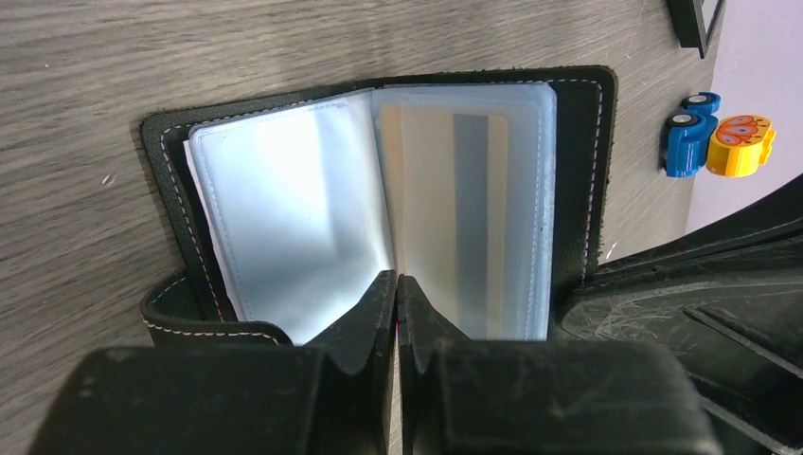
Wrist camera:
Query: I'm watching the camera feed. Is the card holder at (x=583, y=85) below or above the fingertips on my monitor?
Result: above
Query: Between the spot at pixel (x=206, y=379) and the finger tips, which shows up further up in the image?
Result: the finger tips
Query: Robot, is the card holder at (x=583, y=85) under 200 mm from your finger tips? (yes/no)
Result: yes
